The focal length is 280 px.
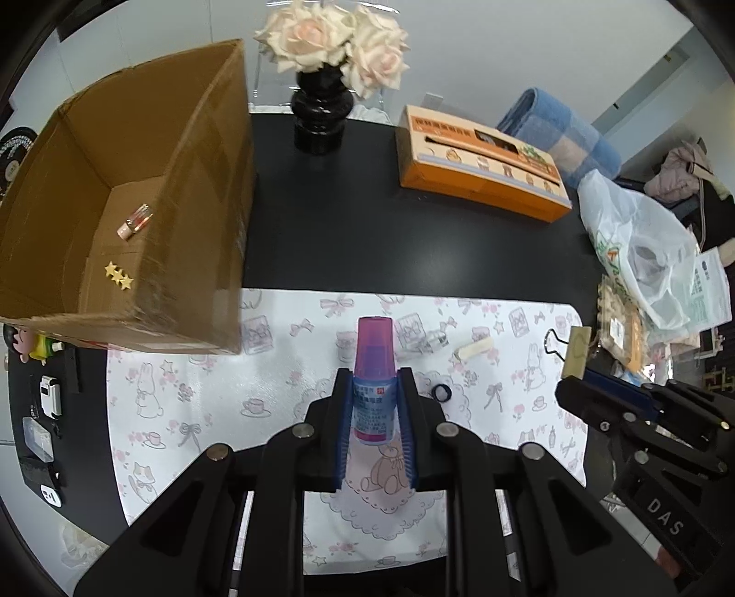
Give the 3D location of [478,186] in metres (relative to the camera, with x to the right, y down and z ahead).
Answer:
(0.162, -0.180, 0.387)

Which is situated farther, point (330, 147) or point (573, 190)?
point (573, 190)

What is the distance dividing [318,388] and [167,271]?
0.722 feet

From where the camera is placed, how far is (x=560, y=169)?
624 mm

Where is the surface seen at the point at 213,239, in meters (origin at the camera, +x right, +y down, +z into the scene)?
(-0.126, -0.051, 0.194)

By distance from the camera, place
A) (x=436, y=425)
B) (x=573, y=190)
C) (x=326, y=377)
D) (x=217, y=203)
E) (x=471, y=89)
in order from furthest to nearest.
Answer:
(x=471, y=89), (x=573, y=190), (x=326, y=377), (x=217, y=203), (x=436, y=425)

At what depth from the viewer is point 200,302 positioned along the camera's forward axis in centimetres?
17.6

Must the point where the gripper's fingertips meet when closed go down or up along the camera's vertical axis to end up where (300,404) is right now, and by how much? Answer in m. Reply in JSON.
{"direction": "down", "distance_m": 0.078}

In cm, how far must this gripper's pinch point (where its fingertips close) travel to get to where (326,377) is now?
19.5

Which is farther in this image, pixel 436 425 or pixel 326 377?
pixel 326 377

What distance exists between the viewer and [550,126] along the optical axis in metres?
0.515

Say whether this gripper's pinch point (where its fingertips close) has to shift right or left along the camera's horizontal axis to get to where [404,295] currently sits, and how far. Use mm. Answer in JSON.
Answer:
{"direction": "right", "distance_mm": 40}

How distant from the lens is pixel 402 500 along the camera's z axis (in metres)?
0.291

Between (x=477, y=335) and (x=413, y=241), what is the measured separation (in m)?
0.156

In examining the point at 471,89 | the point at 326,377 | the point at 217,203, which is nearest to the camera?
the point at 217,203

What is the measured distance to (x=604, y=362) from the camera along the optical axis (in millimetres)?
431

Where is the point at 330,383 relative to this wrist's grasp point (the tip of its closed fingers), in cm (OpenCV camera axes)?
(-4.9, 5.5, 18.0)

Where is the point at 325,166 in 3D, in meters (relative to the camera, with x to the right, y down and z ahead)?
(-0.072, -0.203, 0.380)

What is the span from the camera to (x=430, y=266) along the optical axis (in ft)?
1.236

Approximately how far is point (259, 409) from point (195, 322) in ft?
0.519

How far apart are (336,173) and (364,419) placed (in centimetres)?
36.0

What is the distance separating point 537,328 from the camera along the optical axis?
0.398m

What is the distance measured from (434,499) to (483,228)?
40.7cm

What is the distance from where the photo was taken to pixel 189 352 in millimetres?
254

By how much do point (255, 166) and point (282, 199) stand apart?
65 mm

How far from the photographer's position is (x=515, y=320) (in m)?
0.389

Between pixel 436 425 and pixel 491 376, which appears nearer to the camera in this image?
pixel 436 425
